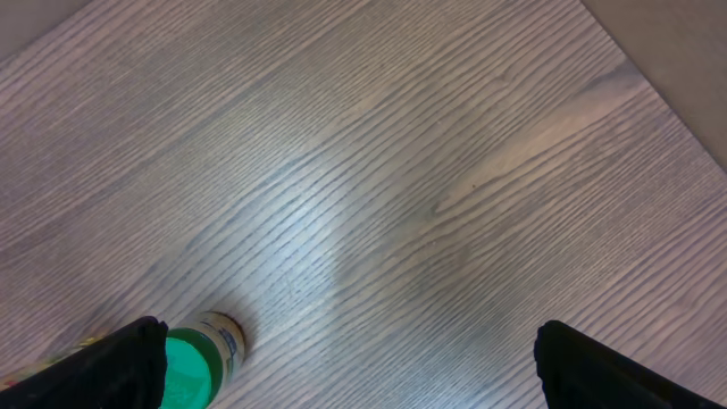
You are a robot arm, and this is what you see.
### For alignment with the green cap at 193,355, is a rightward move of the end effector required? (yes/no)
No

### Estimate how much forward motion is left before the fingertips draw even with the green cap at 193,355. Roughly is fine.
12 cm

